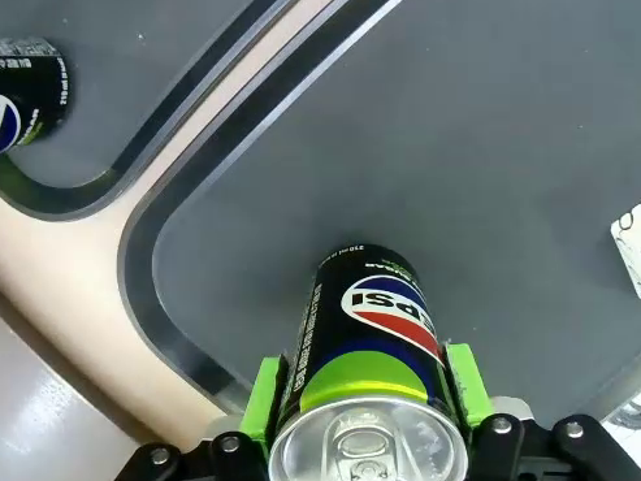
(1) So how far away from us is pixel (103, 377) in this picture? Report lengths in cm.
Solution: 25.1cm
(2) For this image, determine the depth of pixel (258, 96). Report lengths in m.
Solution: 0.193m
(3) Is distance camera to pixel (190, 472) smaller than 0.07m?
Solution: no
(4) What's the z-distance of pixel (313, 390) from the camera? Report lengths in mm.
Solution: 109mm
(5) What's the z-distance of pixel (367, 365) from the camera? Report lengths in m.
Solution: 0.112m
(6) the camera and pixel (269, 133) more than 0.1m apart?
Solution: yes
